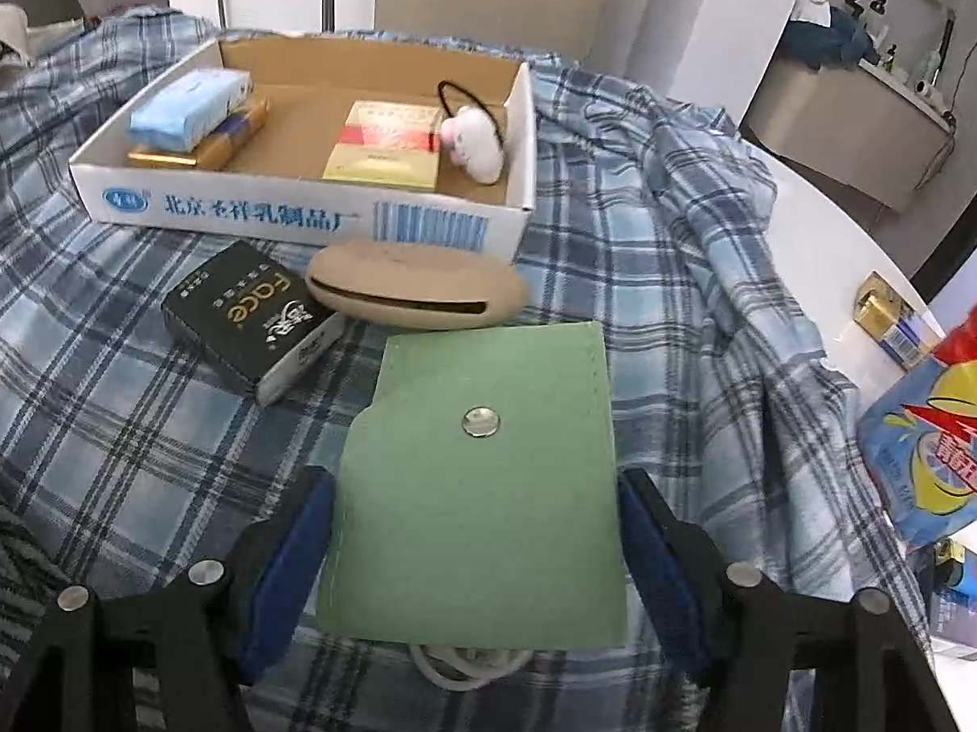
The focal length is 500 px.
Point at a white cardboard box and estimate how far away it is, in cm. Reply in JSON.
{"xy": [279, 209], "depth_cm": 20.4}
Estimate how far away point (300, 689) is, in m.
0.117
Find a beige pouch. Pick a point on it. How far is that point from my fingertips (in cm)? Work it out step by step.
Where the fingertips would meet: at (473, 482), depth ≈ 12.9 cm
Beige pouch: at (415, 293), depth ≈ 15.7 cm
Forward = object depth - fingertip depth = 15.7 - 12.9 = 2.8 cm
Right of the fingertips ≈ -1.8 cm
Down from the fingertips ≈ -5.4 cm
Total distance = √(forward² + right² + down²) = √(2.8² + (-1.8)² + (-5.4)²) = 6.3 cm
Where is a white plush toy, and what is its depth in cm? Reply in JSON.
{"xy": [476, 140], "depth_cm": 24.8}
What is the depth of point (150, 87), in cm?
23.3
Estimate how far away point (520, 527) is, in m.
0.108
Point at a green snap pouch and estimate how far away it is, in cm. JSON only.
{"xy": [484, 494], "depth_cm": 11.4}
